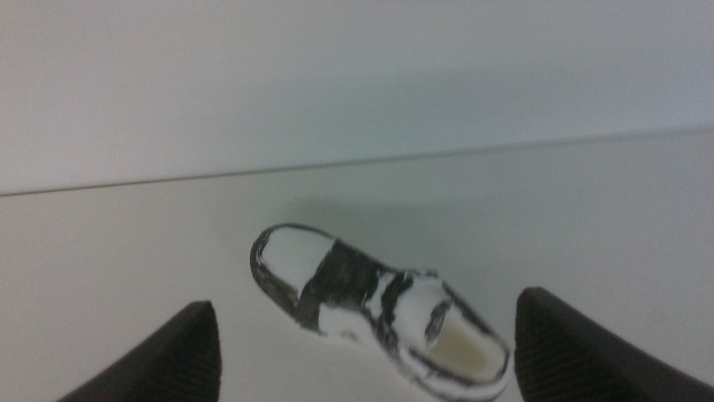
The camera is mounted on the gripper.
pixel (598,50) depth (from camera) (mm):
306
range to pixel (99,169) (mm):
333
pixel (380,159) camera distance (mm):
376
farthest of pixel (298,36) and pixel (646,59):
pixel (646,59)
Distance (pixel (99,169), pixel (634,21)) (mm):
339
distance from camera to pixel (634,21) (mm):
288
